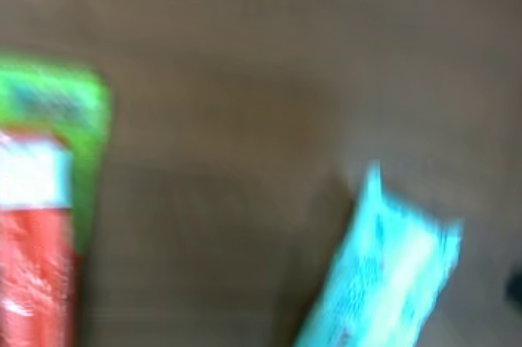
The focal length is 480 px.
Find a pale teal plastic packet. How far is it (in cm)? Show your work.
Pixel: (398, 253)
Endpoints: (332, 269), (431, 311)
Size in pixels = √((431 - 332)² + (311 - 269)²) = 108 px
Actual size ≈ 6.8 cm
Depth = focal length × actual size / size in pixels = 480 × 6.8 / 108 = 30.2 cm
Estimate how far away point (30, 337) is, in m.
0.200
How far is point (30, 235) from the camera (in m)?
0.200
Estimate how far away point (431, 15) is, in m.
0.325
